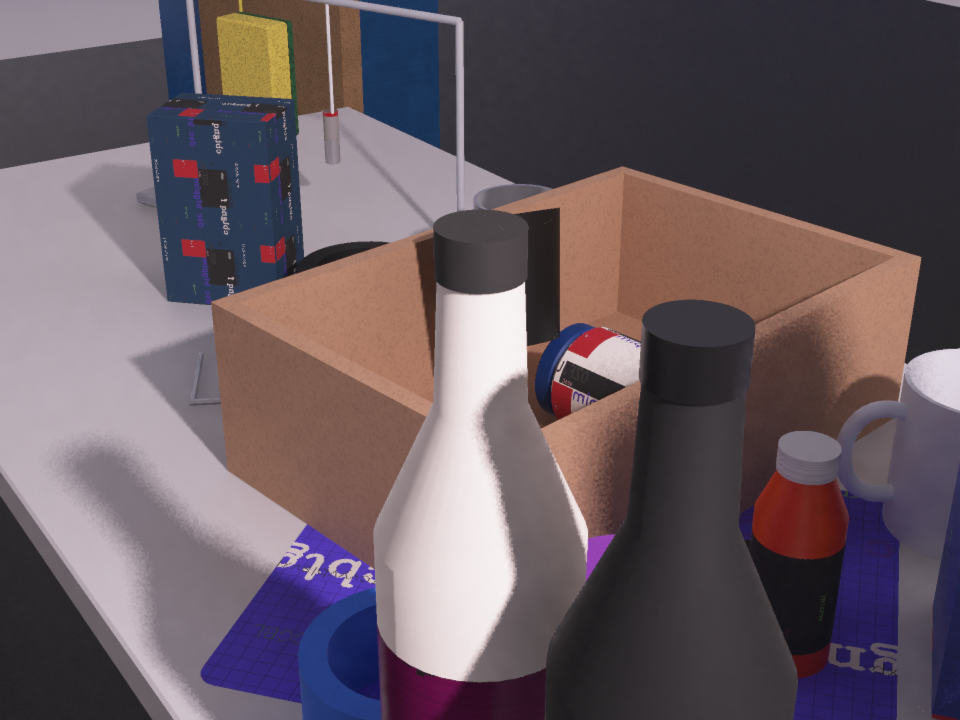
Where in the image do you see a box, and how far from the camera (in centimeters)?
(225,193), 104.8 centimeters

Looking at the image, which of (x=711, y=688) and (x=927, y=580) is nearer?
(x=711, y=688)

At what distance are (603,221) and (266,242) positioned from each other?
26.9 centimetres

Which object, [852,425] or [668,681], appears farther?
[852,425]

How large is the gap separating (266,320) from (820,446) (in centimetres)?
33.0

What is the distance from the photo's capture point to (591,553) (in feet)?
2.031

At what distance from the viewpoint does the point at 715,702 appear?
0.371 metres

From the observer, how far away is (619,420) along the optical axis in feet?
2.272

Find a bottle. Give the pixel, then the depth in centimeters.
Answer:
(476,504), 43.4 centimeters

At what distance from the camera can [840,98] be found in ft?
14.341

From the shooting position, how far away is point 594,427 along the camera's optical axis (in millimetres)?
679

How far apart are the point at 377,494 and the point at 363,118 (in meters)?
0.926

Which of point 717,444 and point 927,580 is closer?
point 717,444

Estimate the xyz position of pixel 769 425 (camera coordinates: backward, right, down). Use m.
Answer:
(-0.805, 0.176, 0.040)

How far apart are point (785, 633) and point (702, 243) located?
39.4 centimetres

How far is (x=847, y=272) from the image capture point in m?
0.904

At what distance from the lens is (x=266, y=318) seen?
78.7 cm

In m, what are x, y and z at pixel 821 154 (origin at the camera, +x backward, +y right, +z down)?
(-3.836, 0.988, -0.595)

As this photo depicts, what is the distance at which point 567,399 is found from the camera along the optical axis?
862mm
